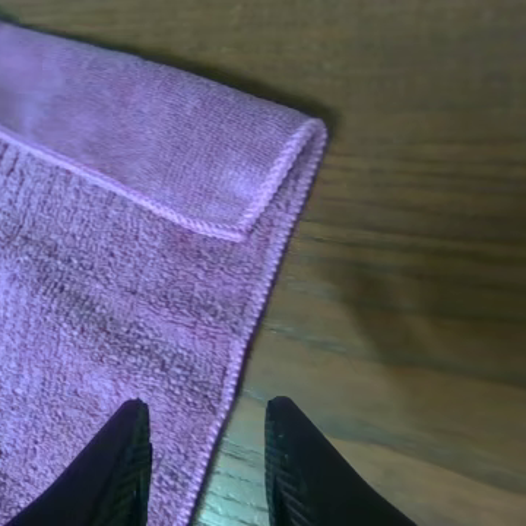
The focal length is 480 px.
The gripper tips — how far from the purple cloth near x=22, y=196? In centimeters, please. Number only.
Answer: 15.1
